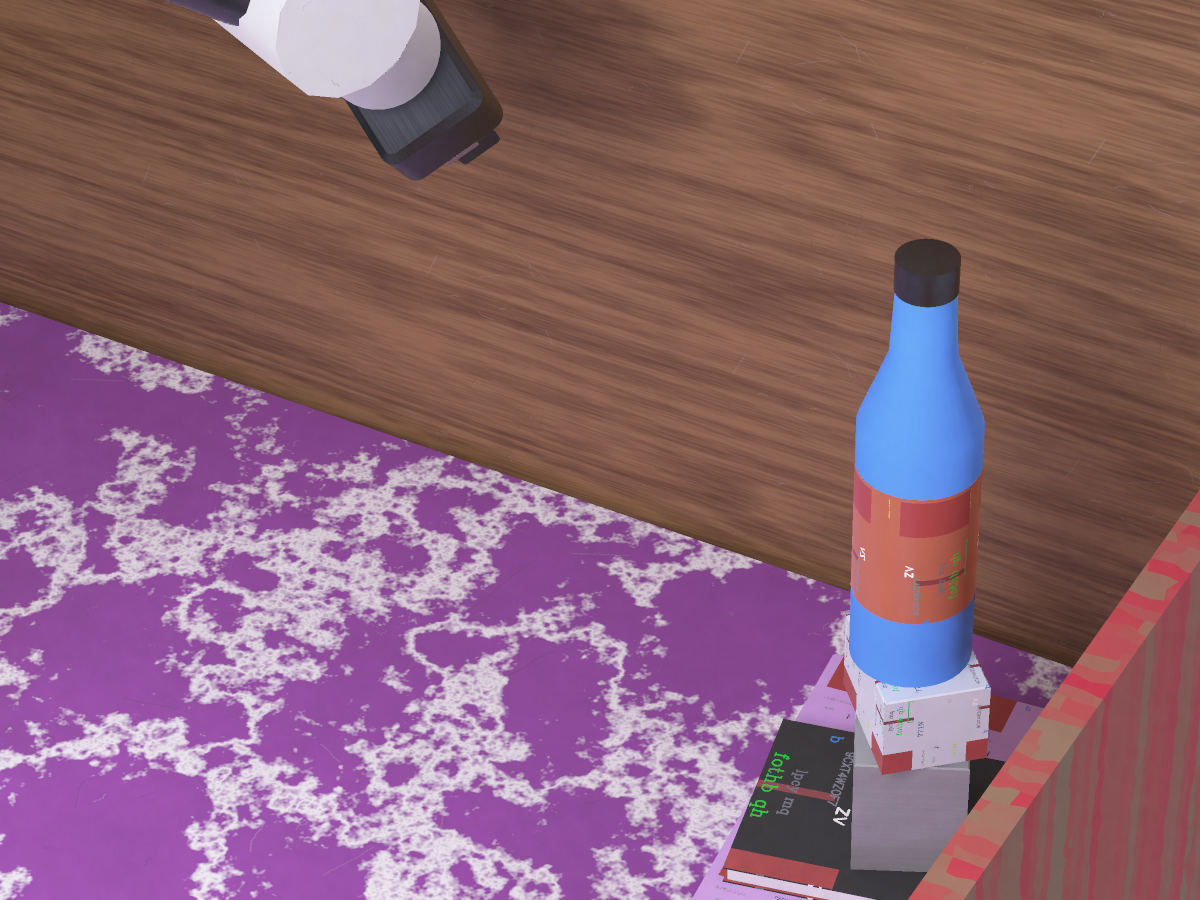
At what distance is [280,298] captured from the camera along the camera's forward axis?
2199 mm

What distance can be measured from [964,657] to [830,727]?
17.9 centimetres

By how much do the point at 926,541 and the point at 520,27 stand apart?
0.405m

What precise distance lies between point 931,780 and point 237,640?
42.7cm

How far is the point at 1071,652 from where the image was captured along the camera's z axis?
2034 millimetres

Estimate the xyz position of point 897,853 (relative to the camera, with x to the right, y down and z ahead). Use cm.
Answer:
(14.8, 20.1, 186.9)

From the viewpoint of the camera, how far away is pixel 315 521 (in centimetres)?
214.1

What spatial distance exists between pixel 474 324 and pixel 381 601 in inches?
6.68

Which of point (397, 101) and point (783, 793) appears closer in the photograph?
point (397, 101)

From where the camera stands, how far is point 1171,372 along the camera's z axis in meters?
1.894

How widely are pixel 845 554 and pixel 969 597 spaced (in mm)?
289

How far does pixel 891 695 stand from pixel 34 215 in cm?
71.8

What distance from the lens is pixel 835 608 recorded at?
207.2 centimetres

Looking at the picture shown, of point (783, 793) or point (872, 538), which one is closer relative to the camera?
point (872, 538)

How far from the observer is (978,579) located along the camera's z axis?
6.691ft

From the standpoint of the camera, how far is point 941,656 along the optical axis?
1801mm

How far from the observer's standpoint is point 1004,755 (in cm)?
196.0

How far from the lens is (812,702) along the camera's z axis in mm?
1995

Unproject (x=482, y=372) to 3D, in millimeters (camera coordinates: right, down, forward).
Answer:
(-67, -44, 2147)

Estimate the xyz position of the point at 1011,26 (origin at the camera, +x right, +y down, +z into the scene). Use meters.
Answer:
(0.200, -0.206, 1.827)
